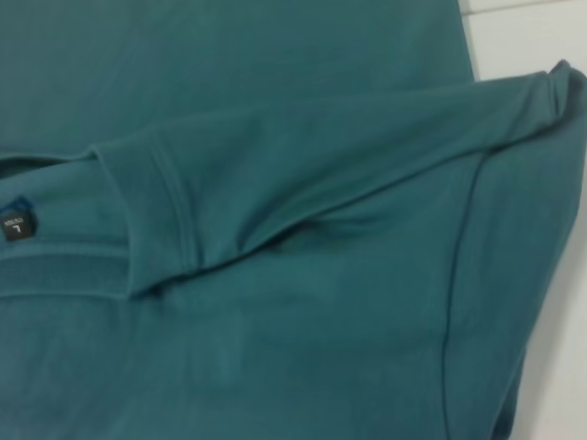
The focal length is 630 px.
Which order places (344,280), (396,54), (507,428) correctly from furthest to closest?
(396,54), (344,280), (507,428)

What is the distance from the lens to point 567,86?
9.70 inches

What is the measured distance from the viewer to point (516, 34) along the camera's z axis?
30.3cm

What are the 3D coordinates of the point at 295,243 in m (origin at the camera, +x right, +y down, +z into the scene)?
(0.001, 0.010, 0.268)

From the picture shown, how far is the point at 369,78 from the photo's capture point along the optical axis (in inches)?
12.40

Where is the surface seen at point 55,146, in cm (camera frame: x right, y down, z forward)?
(-13.0, -4.0, 34.6)

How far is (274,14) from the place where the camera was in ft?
1.180

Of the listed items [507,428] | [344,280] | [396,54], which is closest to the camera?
[507,428]

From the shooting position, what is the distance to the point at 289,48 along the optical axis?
34.3cm

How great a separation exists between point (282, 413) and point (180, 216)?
0.305 feet

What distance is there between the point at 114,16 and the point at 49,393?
0.231 m

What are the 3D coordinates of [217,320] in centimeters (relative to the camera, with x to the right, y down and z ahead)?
(-3.2, 4.3, 26.9)

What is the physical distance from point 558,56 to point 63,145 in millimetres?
253

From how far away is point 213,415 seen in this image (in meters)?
0.250

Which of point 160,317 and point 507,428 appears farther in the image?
point 160,317

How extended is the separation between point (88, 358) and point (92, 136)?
12.7cm

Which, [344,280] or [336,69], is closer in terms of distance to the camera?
[344,280]

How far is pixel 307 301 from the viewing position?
26.0 centimetres

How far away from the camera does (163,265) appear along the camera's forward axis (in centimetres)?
27.3

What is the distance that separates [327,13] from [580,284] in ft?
0.645

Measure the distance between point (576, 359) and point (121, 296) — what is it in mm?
183

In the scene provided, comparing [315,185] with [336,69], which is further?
[336,69]

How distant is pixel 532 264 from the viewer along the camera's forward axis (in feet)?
0.762
